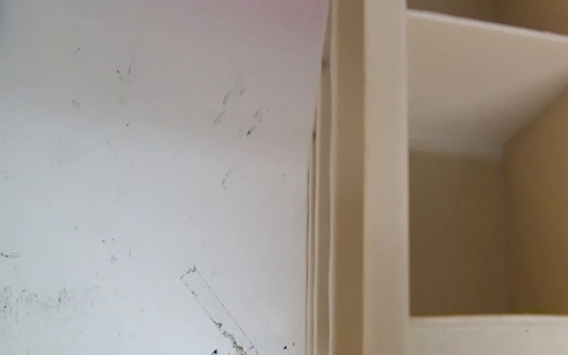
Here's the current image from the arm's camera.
Pixel (x=46, y=290) appears at a camera distance of 361 millimetres.
Along the camera's viewing axis, pixel (x=124, y=252) is 367 millimetres out.
Of pixel (x=395, y=117) and pixel (x=152, y=90), the more distant from the viewpoint is pixel (x=152, y=90).
Pixel (x=136, y=188) and pixel (x=380, y=144) differ in depth, and the closer of them is pixel (x=380, y=144).
Pixel (x=208, y=66) lies at roughly 408 millimetres from the camera.
